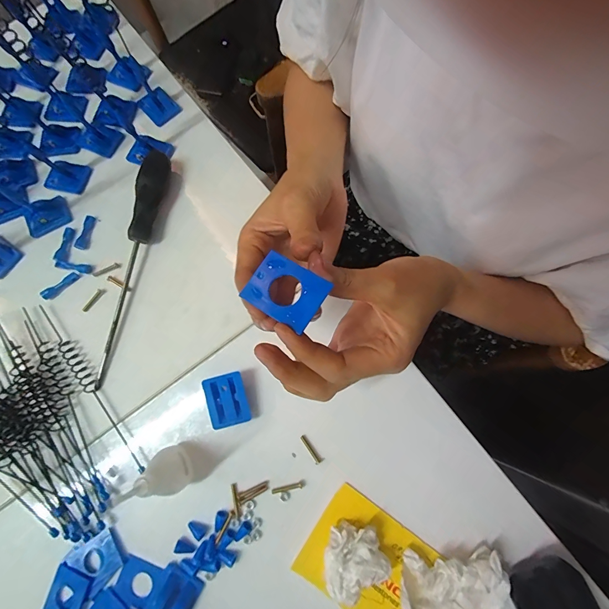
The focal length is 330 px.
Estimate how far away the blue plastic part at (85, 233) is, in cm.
35.2
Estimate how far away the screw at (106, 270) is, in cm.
33.6
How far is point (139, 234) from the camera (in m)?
0.310
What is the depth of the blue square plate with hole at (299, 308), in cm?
17.7
